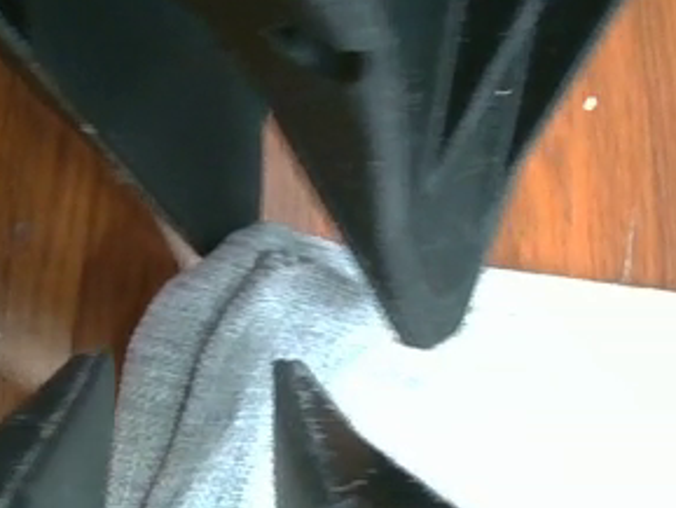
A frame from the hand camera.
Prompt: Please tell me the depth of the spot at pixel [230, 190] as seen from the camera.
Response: 16.2cm

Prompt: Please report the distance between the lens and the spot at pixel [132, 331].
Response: 17.3cm

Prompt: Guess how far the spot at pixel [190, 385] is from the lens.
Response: 16.2cm

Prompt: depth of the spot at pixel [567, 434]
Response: 22.5cm

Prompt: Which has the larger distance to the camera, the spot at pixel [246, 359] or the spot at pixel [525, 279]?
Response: The spot at pixel [525, 279]

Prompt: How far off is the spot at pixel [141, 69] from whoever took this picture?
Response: 13.5cm

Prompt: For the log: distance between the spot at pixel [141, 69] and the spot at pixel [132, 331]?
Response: 5.8cm

